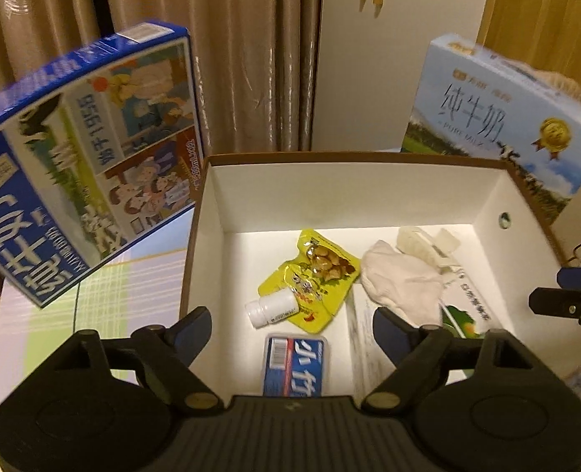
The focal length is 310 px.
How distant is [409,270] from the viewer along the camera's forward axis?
283mm

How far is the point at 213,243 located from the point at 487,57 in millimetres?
429

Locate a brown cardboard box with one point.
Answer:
(205,239)

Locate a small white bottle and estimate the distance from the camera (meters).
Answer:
(273, 307), 0.289 meters

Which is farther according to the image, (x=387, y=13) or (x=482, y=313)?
(x=387, y=13)

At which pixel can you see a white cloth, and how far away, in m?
(400,280), 0.275 m

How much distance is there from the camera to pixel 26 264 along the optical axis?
240 mm

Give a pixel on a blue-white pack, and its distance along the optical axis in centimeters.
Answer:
(294, 366), 24.6 centimeters

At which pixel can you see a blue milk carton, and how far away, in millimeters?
[71,159], 227 millimeters

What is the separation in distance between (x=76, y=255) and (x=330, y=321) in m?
0.29

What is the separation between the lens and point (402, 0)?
0.51m

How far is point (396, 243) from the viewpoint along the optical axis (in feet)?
1.20

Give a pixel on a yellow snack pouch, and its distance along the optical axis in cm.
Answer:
(313, 280), 31.3 cm

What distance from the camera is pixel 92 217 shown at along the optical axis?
28.2 centimetres

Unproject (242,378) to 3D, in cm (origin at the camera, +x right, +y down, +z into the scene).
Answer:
(-4.5, 13.3, 26.9)

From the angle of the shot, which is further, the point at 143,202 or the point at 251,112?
the point at 251,112

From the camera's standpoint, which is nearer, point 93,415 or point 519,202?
point 93,415

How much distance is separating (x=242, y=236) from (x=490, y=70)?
1.240 ft

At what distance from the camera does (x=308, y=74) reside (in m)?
1.13

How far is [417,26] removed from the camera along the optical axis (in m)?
0.50

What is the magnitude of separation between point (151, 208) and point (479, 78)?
0.44 m

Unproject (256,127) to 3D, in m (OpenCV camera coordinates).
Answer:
(-0.156, -0.490, 1.339)

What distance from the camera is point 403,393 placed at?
0.06 m
